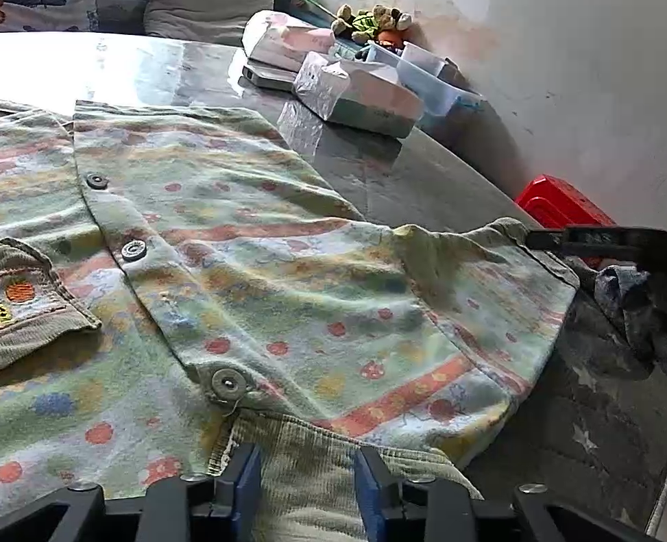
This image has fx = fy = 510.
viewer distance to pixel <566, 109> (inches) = 65.4
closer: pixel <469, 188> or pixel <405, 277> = pixel <405, 277>
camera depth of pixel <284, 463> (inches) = 6.5
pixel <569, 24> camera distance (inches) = 62.3
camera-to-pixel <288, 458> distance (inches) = 6.5
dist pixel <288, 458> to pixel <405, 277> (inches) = 6.1
